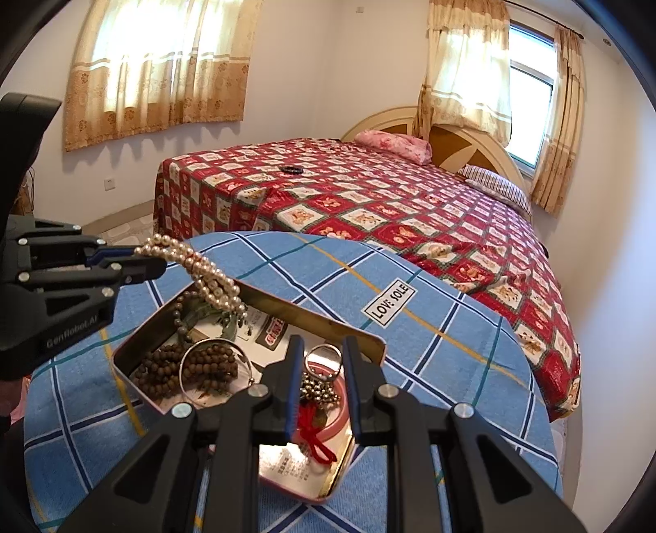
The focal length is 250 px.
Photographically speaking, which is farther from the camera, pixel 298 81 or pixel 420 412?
pixel 298 81

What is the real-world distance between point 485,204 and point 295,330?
54.37 inches

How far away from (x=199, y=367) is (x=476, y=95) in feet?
8.051

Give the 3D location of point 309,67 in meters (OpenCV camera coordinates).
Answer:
(-0.117, -2.255, 1.967)

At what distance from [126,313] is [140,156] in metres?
1.861

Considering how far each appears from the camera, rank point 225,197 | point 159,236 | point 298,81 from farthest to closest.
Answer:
point 298,81 > point 225,197 > point 159,236

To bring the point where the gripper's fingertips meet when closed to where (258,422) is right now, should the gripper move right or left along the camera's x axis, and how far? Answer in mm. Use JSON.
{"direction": "left", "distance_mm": 20}

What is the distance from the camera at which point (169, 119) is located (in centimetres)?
131.2

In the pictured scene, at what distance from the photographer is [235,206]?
2.048 feet

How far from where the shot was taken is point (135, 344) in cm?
17.6

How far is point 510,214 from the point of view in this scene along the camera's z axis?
114.6 centimetres

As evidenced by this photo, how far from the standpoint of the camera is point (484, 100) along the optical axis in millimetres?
1349

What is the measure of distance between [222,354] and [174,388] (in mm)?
57

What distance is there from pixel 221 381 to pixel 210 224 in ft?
2.233

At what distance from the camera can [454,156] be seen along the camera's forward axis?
5.808ft

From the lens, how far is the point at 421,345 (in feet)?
0.884

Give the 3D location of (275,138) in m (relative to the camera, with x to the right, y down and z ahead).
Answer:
(-0.459, -1.457, 2.272)

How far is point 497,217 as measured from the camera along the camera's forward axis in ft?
3.174

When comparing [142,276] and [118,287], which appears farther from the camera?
[142,276]

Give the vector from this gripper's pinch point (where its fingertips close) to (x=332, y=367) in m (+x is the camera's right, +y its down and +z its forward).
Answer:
(0.010, 0.049, 0.104)

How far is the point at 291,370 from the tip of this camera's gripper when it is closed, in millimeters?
39

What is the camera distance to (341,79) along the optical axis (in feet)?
6.658

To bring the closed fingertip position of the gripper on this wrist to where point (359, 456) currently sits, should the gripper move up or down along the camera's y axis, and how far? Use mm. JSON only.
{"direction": "down", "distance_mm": 110}

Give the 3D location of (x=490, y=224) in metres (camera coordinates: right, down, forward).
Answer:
(0.654, -0.211, 0.791)

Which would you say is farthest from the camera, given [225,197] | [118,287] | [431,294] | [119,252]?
[225,197]

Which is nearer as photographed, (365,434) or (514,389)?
(365,434)

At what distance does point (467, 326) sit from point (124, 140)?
2103 millimetres
